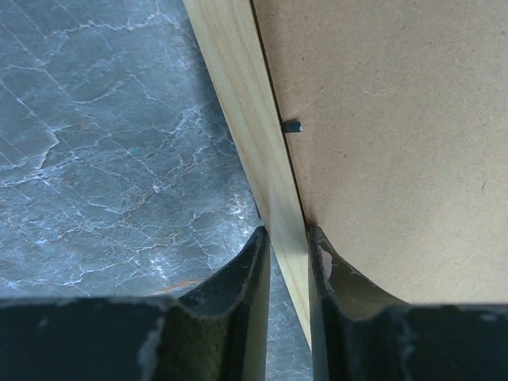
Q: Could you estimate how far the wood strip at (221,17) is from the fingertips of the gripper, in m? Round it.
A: 0.09 m.
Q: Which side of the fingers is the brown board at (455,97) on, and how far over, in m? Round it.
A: Right 0.06 m.
